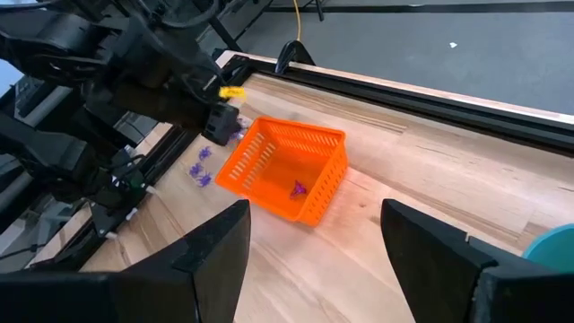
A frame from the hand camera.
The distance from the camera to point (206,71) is 0.34 metres.
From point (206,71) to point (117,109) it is 0.12 metres.
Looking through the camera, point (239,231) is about 0.09 metres away.
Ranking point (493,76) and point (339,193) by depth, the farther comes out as point (493,76).
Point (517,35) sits 1.32 metres from the camera.
